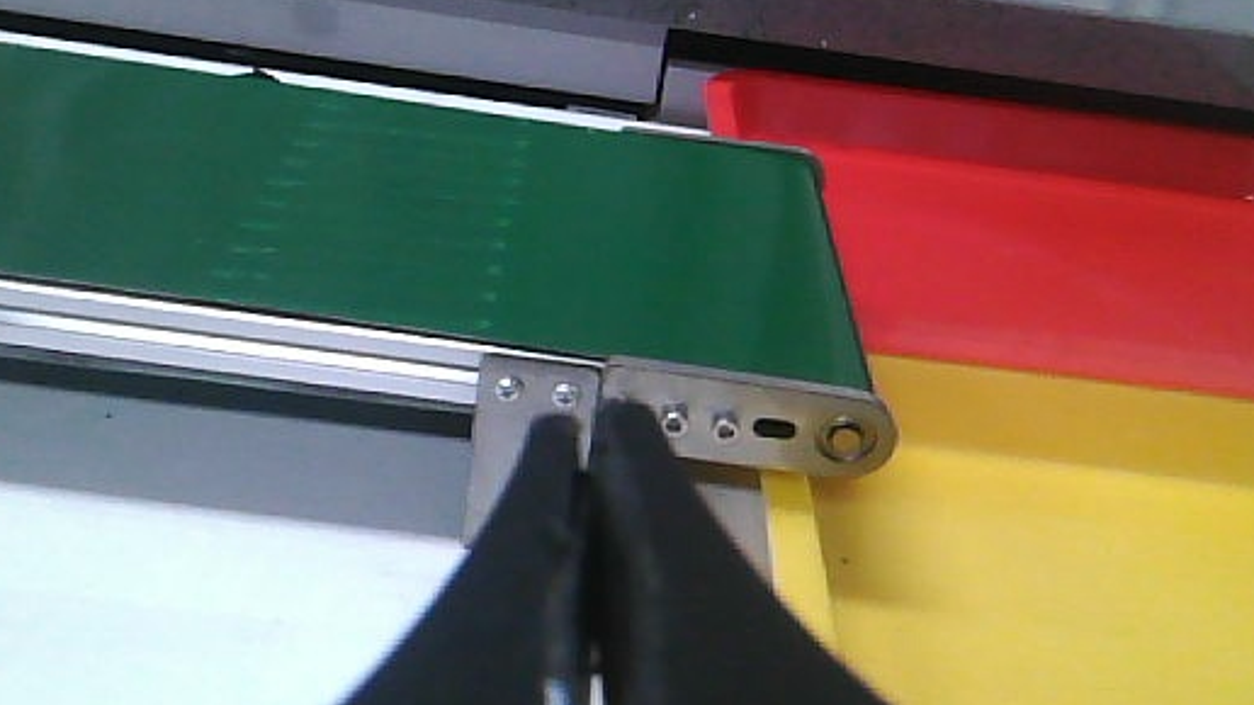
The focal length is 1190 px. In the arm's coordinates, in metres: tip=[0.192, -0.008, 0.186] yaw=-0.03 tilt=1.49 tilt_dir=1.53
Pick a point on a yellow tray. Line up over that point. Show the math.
Yellow tray: pixel (1099, 591)
Going straight down, the gripper lands: below the image
Error right in the image ~ 0.168 m
Error up in the image ~ 0.184 m
Image right, in the arm's axes = (cos(yaw), sin(yaw)) = (cos(-0.03), sin(-0.03)) = (1.000, -0.030)
Image up, in the arm's axes = (-sin(yaw), cos(yaw)) = (0.030, 1.000)
Move = error right * image right + error up * image up = 0.168 * (1.000, -0.030) + 0.184 * (0.030, 1.000) = (0.174, 0.179) m
Goal = tip + move = (0.192, -0.008) + (0.174, 0.179) = (0.366, 0.171) m
Distance to move = sqrt(0.174**2 + 0.179**2) = 0.250 m
Already lined up (within 0.02 m)? 0.250 >= 0.02, so no
